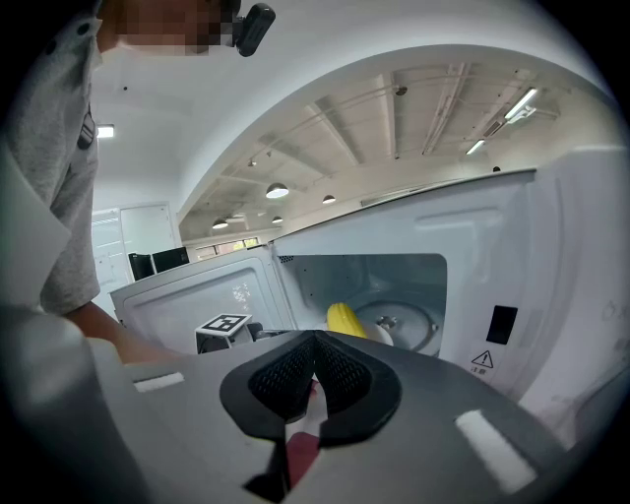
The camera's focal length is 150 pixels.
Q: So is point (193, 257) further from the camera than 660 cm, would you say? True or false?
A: False.
